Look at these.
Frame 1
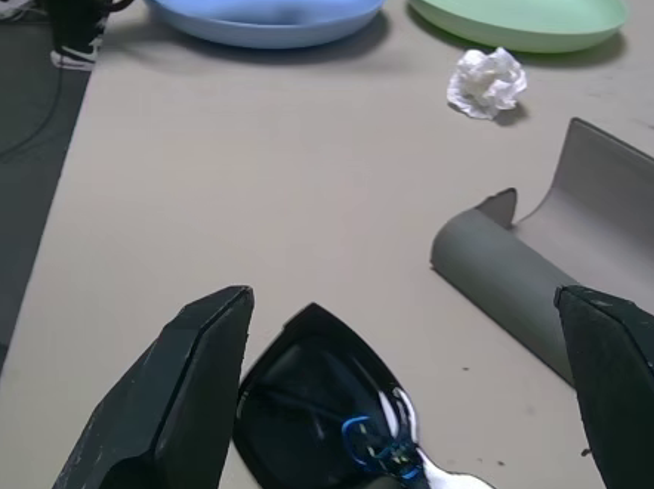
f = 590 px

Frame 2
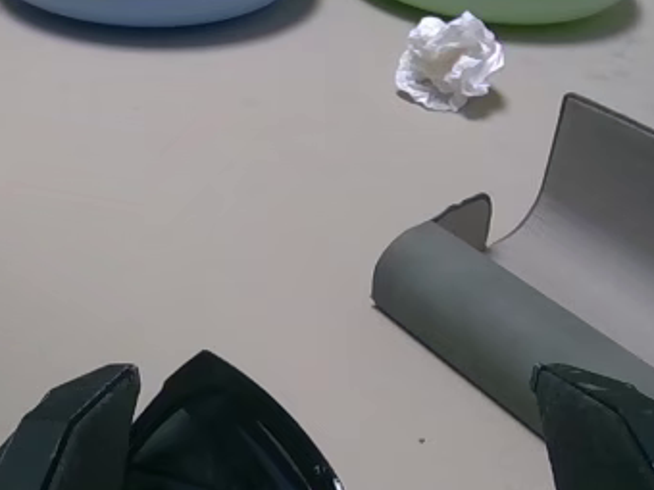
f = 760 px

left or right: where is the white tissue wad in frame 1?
right

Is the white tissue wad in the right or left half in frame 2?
right

